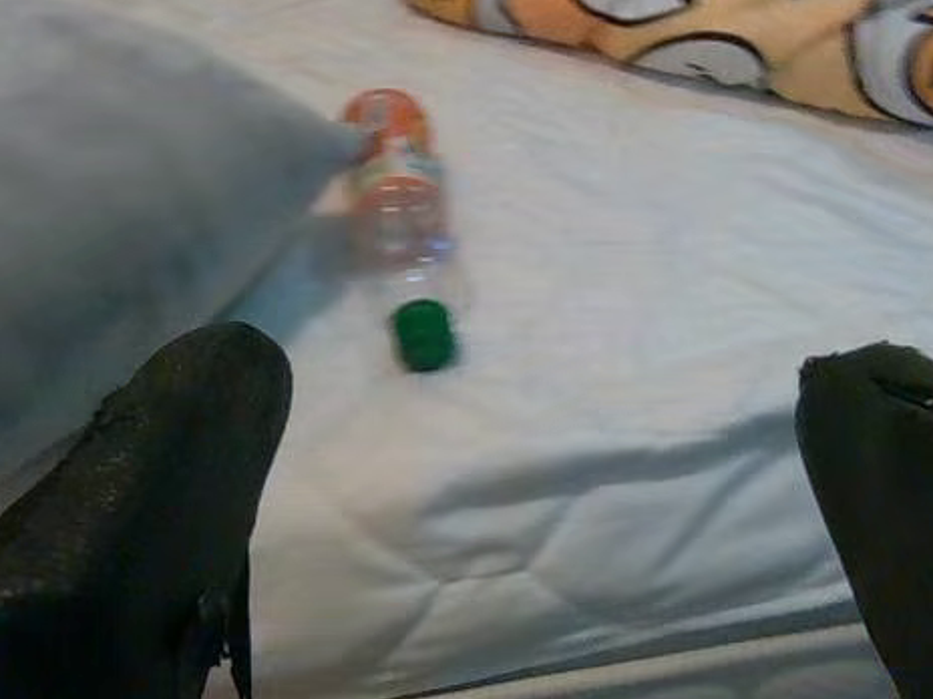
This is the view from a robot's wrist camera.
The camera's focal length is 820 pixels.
A tally swapped the sizes of the two items. Which item, the green cap at [423, 324] or the bottle at [397, 183], did it record as the small one?
a: the bottle
b: the green cap
=> a: the bottle
Shooting from very close at one fixed distance, which of the green cap at [423, 324] or the bottle at [397, 183] would need fewer photos stitched together to cover all of it?
a: the green cap
b: the bottle
=> a: the green cap
If you crop this photo a little at a time from the top edge, which of the bottle at [397, 183] or the green cap at [423, 324] gets cut off first?
a: the green cap
b: the bottle
=> b: the bottle
Would the pillow at [61, 183] have to move leftward in the picture to reach its centre?
a: no
b: yes
=> a: no
